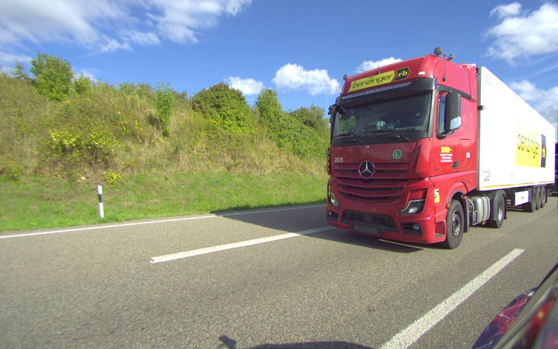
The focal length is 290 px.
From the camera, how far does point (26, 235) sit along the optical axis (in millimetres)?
6375

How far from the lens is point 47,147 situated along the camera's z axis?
12.3 meters

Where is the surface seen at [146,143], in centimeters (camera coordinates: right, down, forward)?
(-734, -152, 1641)

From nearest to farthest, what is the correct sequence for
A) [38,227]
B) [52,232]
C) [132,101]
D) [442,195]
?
[442,195]
[52,232]
[38,227]
[132,101]

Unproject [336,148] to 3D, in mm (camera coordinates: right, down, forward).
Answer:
(1420, -501, 6690)

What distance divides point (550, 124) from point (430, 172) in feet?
42.7

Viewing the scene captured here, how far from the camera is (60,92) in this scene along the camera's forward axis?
16.3 meters

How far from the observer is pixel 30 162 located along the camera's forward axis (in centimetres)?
1172

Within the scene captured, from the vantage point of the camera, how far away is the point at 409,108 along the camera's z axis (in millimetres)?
7252

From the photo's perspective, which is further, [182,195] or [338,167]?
[182,195]

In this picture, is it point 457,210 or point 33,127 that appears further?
point 33,127

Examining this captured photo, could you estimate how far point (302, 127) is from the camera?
27.0 m

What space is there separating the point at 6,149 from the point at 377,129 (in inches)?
560

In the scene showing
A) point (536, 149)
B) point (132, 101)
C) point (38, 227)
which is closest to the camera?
point (38, 227)

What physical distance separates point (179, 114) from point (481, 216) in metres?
18.7

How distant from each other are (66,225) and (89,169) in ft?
20.1

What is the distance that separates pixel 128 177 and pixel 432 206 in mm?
12878

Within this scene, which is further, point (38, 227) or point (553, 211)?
point (553, 211)

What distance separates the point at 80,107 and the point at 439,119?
57.0 ft

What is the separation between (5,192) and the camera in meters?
10.2

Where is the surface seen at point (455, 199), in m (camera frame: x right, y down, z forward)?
(3.70, 0.56, 5.91)

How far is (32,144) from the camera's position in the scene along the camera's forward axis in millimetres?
12146

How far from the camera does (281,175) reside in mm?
19838
